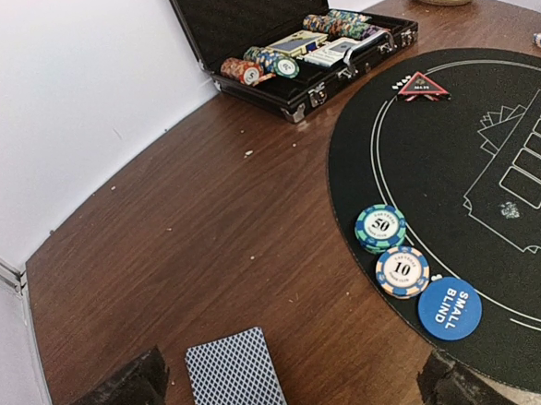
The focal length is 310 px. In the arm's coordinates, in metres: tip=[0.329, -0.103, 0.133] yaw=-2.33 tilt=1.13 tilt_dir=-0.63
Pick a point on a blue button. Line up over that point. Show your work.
Blue button: pixel (450, 307)
Where the gripper would land: (339, 398)
Gap right in the picture ≈ 0.086 m
Gap up in the picture ≈ 0.052 m
Picture right, in the arm's axes = (cos(yaw), sin(yaw)) = (cos(-2.33), sin(-2.33)) = (-0.688, -0.725)
Picture up, in the arm's axes = (-sin(yaw), cos(yaw)) = (0.725, -0.688)
Move = gap right × picture right + gap up × picture up = 0.086 × (-0.688, -0.725) + 0.052 × (0.725, -0.688) = (-0.021, -0.098) m
Target = tip + move = (0.329, -0.103) + (-0.021, -0.098) = (0.308, -0.201) m
Distance to move = √((-0.021)² + (-0.098)²) = 0.100 m
Lined up before the move (within 0.02 m)? 0.100 ≥ 0.02, so no
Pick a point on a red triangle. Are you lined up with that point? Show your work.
Red triangle: pixel (434, 90)
Where the gripper would land: (339, 398)
Gap right in the picture ≈ 0.152 m
Gap up in the picture ≈ 0.308 m
Picture right, in the arm's axes = (cos(yaw), sin(yaw)) = (cos(-2.33), sin(-2.33)) = (-0.688, -0.725)
Picture up, in the arm's axes = (-sin(yaw), cos(yaw)) = (0.725, -0.688)
Move = gap right × picture right + gap up × picture up = 0.152 × (-0.688, -0.725) + 0.308 × (0.725, -0.688) = (0.119, -0.322) m
Target = tip + move = (0.329, -0.103) + (0.119, -0.322) = (0.448, -0.425) m
Distance to move = √(0.119² + (-0.322)²) = 0.343 m
Lined up (within 0.02 m)? 0.343 ≥ 0.02, so no
